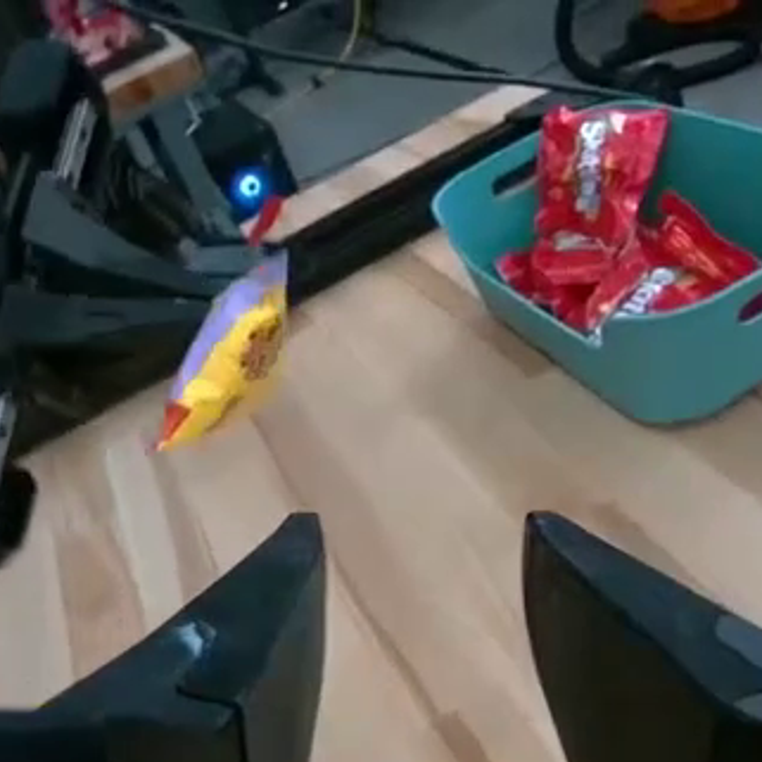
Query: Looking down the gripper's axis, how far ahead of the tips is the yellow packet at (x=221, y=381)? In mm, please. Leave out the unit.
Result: 124
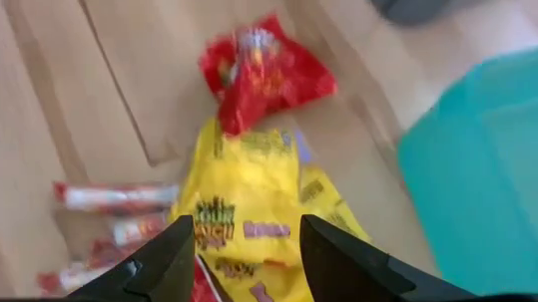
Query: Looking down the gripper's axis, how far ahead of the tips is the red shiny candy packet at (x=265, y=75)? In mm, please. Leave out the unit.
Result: 88
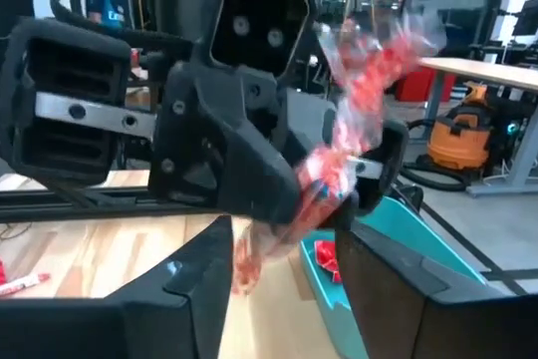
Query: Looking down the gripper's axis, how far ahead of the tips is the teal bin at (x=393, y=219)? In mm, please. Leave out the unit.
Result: 290
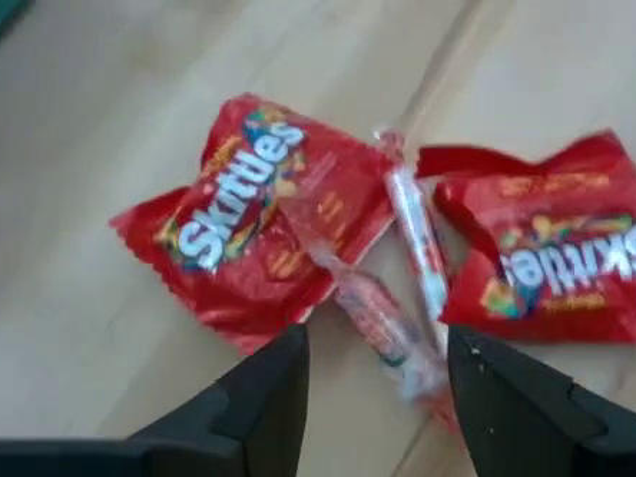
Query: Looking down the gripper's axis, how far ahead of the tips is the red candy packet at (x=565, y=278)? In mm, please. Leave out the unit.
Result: 27
